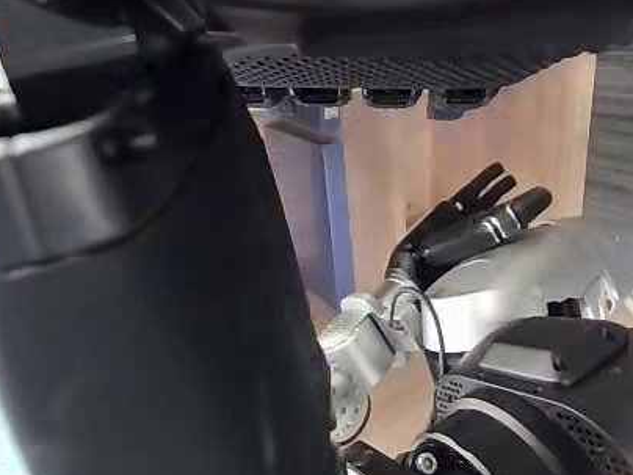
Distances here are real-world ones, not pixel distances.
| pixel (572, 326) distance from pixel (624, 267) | 247 millimeters |
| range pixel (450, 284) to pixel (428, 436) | 245 millimeters |
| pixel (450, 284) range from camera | 394 millimeters |
